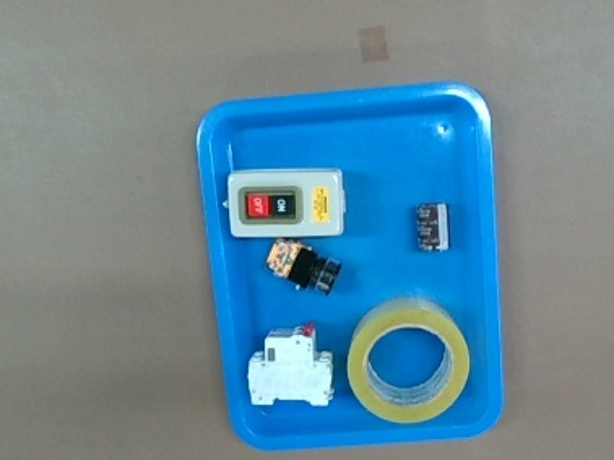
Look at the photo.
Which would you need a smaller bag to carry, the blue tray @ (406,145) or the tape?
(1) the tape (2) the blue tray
(1)
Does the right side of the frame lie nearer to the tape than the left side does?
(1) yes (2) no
(1)
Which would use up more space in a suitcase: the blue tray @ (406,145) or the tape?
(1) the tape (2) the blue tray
(2)
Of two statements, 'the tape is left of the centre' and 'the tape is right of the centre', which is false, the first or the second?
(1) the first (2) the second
(1)
